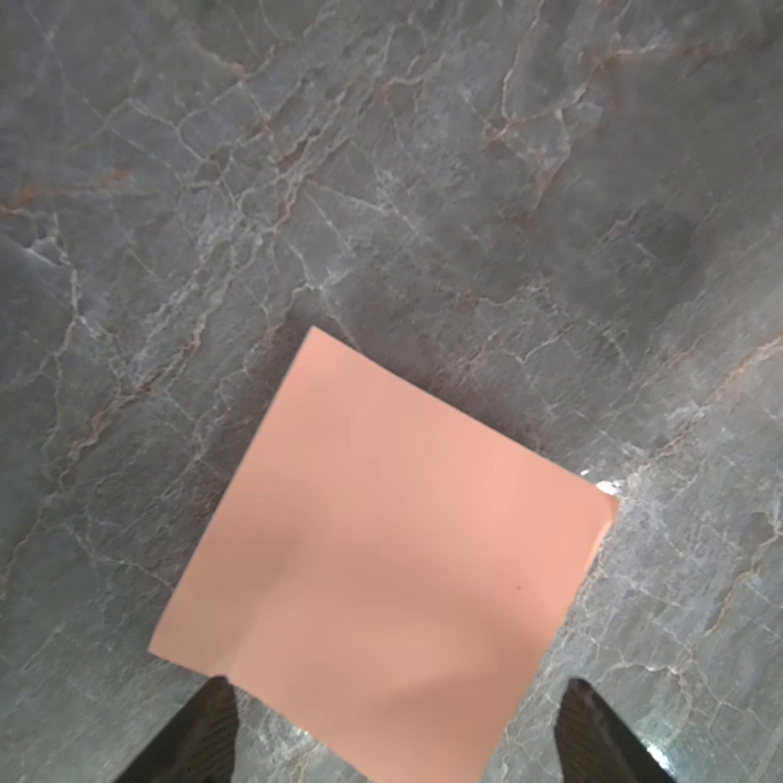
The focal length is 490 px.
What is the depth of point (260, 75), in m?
0.108
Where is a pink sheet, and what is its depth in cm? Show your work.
Location: (395, 551)
Endpoints: (219, 503), (536, 668)
Apparent size = √((536 - 219)² + (668 - 503)²) = 357 px
True size ≈ 8.2 cm
Distance = focal length · true size / apparent size = 490 · 8.2 / 357 = 11.3 cm
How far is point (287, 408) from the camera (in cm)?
11.5
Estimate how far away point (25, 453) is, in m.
0.107
